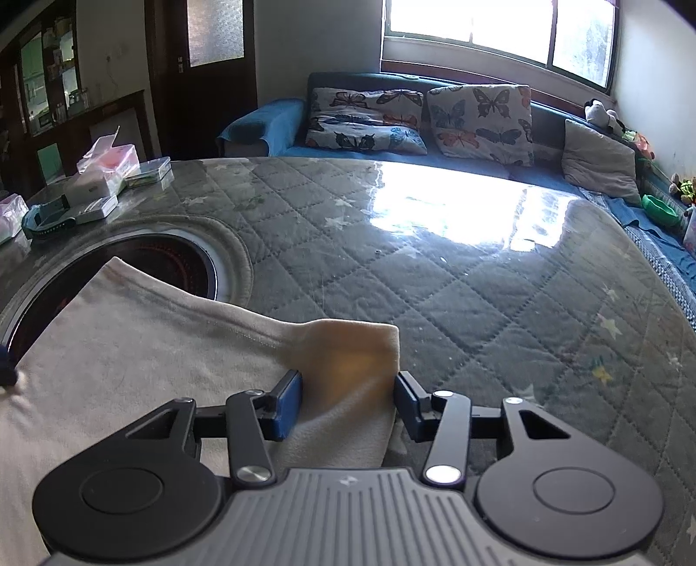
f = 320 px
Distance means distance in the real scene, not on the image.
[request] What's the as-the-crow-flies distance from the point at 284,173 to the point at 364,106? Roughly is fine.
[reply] Roughly 1421 millimeters.
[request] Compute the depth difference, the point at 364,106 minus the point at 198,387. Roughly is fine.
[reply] Roughly 1337 millimeters.
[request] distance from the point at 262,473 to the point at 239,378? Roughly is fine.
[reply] Roughly 122 millimeters.
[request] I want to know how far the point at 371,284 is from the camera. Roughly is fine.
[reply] Roughly 239 millimeters.
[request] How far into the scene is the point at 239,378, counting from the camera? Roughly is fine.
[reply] Roughly 170 millimeters.
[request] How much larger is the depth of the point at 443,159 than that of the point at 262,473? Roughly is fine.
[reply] Roughly 1382 millimeters.
